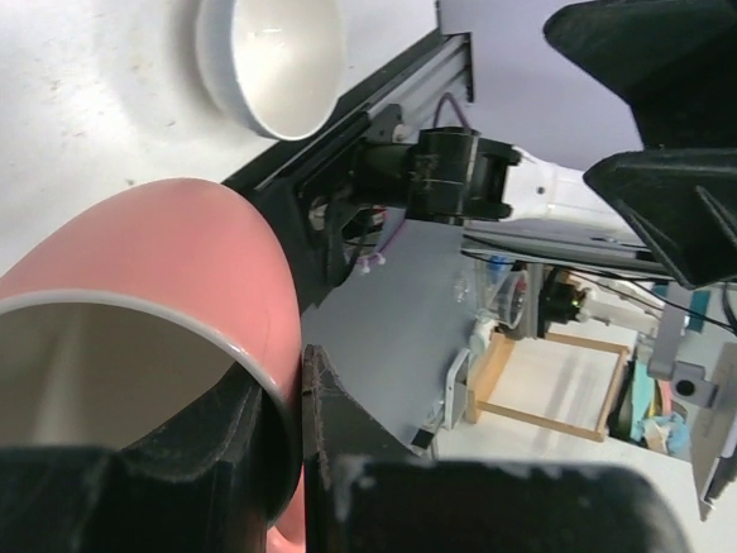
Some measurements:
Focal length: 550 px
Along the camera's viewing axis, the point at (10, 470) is 3.0 centimeters out.
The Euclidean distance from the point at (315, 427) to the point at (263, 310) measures 4.0 centimeters.
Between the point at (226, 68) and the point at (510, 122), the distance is 55.6 centimeters.
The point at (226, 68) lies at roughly 31.4 centimeters from the camera.
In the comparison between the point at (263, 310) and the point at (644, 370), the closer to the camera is the point at (263, 310).
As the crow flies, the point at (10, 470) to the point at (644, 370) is 316.3 centimeters.
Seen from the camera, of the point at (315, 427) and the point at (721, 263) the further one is the point at (721, 263).
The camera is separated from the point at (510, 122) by 78.8 centimeters.
